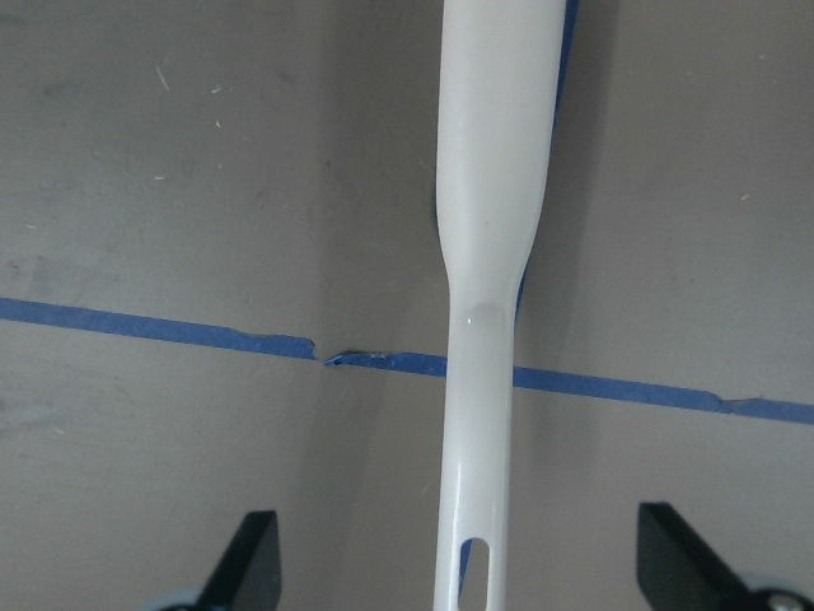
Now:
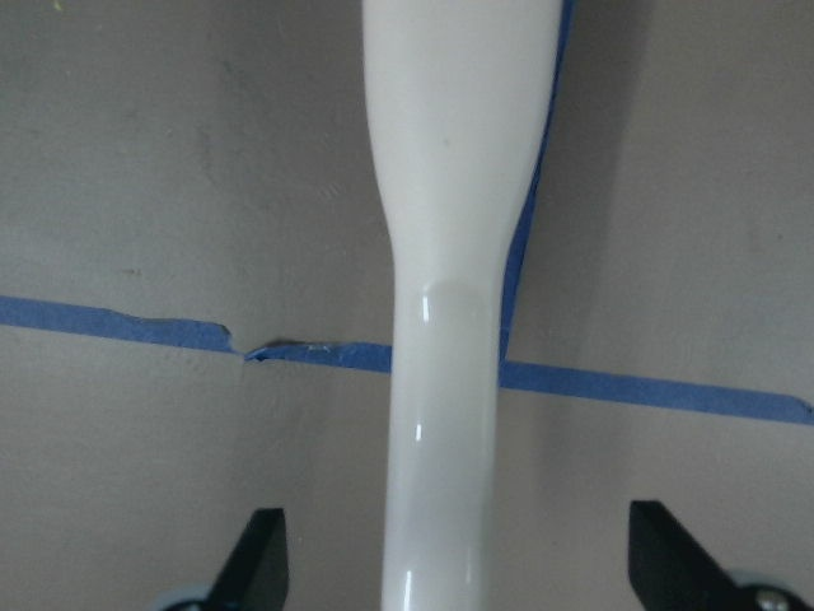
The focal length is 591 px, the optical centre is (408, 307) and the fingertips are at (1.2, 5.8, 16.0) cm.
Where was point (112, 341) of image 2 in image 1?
[229, 351]
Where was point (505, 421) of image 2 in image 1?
[509, 411]
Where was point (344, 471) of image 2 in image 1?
[390, 451]
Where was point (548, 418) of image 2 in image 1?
[539, 408]
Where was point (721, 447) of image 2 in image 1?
[660, 430]
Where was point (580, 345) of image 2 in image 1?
[560, 354]
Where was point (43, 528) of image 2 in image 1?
[158, 497]
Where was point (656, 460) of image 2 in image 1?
[615, 440]
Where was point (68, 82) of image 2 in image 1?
[219, 173]
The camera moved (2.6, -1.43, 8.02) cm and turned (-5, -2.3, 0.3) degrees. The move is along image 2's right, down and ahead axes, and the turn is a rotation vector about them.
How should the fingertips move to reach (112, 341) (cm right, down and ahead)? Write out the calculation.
Same point in image 1: (229, 351)
Lens distortion: small
With the camera's turn undone = (229, 351) rotated by (5, 2.3, -0.3) degrees = (255, 300)
Shift in x = 255 - 112 = 143 px
Pixels from centre = 255 - 408 = -153 px
Depth = (focal length * move right - pixels from centre * move ahead) / shift = (591 * 2.6 - (-153) * 8.02) / 143 = (1536.6 - (-1227.06)) / 143 = 2763.66 / 143 = 19.3 cm
Right of the camera = (x - centre x) * depth / focal length = (112 - 408) * 19.3 / 591 = -9.7 cm
Down from the camera = (y - centre y) * depth / focal length = (341 - 307) * 19.3 / 591 = 1.1 cm
Offset = (right, down, depth) - fingertips = (-9.7, 1.1, 19.3) - (1.2, 5.8, 16.0) = (-10.9, -4.7, 3.3) cm
Between the fingers? no
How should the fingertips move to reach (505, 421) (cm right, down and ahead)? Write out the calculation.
Same point in image 1: (509, 411)
Lens distortion: small
With the camera's turn undone = (509, 411) rotated by (5, 2.3, -0.3) degrees = (533, 358)
Shift in y = 358 - 421 = -63 px
Pixels from centre = 358 - 307 = 51 px
Depth = (focal length * move down - pixels from centre * move ahead) / shift = (591 * (-1.43) - 51 * 8.02) / (-63) = (-845.13 - 409.02) / (-63) = -1254.15 / (-63) = 19.9 cm
Right of the camera = (x - centre x) * depth / focal length = (505 - 408) * 19.9 / 591 = 3.3 cm
Down from the camera = (y - centre y) * depth / focal length = (421 - 307) * 19.9 / 591 = 3.8 cm
Offset = (right, down, depth) - fingertips = (3.3, 3.8, 19.9) - (1.2, 5.8, 16.0) = (2.1, -2.0, 3.9) cm
Between the fingers? no
